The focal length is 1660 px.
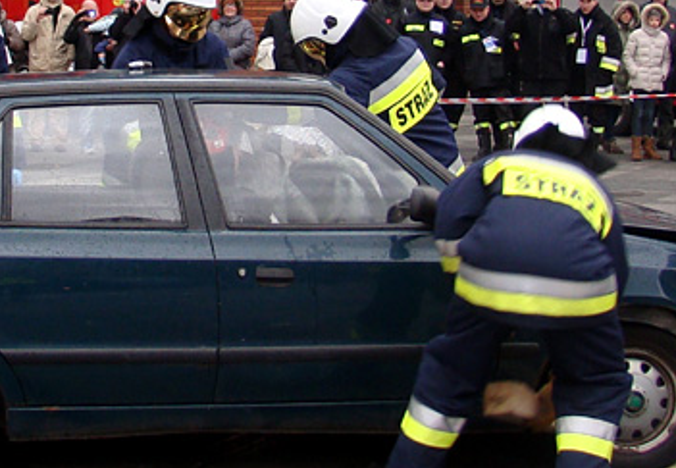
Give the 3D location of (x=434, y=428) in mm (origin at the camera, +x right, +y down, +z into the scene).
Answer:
(322, 648, 5543)

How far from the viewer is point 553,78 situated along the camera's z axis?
1802cm

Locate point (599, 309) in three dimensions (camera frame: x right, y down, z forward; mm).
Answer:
(836, 240, 5258)

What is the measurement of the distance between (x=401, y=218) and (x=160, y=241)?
87 cm

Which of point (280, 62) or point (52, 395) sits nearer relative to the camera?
point (52, 395)

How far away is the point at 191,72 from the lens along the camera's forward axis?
21.5 feet

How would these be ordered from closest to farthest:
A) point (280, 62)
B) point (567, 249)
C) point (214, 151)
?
point (567, 249), point (214, 151), point (280, 62)

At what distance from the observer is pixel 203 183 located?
6058 millimetres

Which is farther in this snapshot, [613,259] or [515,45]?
[515,45]

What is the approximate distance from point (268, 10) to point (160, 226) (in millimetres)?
17493

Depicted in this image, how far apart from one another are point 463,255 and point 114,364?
1393 millimetres

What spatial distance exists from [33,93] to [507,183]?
1906mm

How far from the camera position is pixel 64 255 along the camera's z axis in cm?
593

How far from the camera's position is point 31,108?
20.1 ft

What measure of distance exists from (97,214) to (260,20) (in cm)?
1731

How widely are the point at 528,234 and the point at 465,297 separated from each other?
1.08ft

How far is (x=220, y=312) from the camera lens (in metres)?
5.93

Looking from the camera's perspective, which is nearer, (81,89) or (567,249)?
(567,249)

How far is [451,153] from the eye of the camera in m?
7.46

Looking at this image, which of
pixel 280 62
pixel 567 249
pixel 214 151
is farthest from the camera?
pixel 280 62

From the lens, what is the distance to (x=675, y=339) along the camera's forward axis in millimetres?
6052

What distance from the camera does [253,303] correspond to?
593cm

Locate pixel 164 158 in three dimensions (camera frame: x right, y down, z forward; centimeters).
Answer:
(-63, -27, 609)
